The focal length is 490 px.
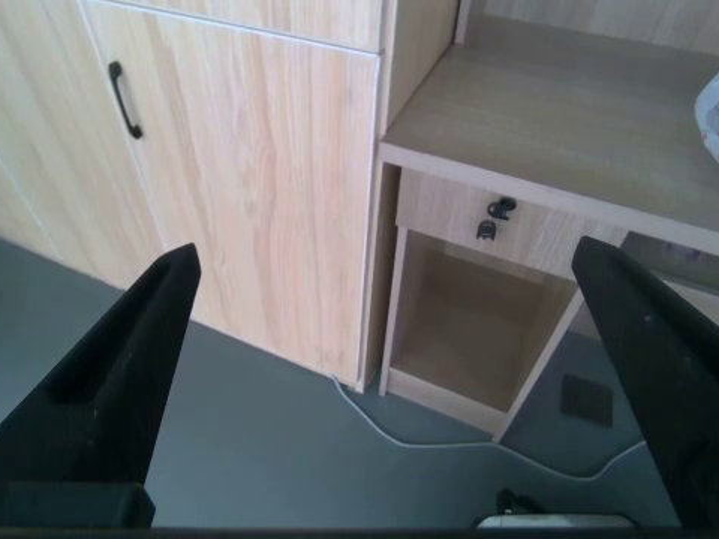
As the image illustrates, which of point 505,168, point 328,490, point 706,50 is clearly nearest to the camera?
point 505,168

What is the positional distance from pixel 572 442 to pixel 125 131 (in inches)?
38.86

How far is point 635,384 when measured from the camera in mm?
105

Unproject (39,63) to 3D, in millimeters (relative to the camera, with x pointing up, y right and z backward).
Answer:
(316, -491, -740)

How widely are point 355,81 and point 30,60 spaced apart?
1.804 ft

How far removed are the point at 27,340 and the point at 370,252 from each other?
91.8cm

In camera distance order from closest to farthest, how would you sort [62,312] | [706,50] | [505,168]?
[505,168] < [706,50] < [62,312]

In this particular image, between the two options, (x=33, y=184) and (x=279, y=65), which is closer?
(x=279, y=65)

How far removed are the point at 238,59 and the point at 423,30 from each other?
8.78 inches

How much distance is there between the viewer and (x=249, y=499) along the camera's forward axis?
913mm

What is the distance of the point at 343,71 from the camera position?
0.548 m

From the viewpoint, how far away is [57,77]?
0.744 metres

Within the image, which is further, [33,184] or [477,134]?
[33,184]

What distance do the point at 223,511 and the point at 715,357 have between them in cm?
97.1

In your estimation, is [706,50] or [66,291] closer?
[706,50]

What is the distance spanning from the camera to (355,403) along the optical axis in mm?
1033

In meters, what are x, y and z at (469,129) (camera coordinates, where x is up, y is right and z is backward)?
(0.169, 0.133, -0.613)

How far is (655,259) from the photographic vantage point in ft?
1.957

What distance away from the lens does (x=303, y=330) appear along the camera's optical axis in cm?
93.2

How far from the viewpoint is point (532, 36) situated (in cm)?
78.0

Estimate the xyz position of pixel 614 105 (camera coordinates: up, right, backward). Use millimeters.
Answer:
(212, 330, -661)

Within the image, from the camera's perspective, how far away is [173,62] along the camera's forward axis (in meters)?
0.633
